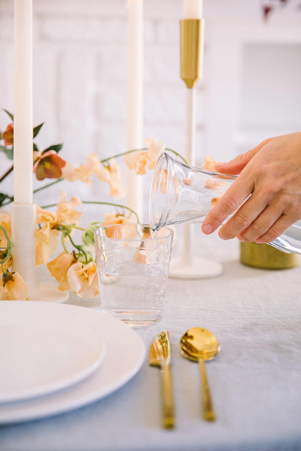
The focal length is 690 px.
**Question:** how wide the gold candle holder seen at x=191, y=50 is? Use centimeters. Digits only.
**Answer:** 2.7

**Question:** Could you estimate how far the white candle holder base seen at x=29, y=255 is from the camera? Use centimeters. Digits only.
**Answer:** 69.5

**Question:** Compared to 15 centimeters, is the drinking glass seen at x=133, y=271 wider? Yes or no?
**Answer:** no

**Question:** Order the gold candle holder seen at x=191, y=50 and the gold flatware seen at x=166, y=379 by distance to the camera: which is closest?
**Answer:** gold flatware

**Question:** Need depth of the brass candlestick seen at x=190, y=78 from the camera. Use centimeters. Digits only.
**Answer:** 82.8

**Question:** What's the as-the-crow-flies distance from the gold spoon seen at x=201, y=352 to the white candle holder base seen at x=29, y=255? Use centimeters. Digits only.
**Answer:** 22.0

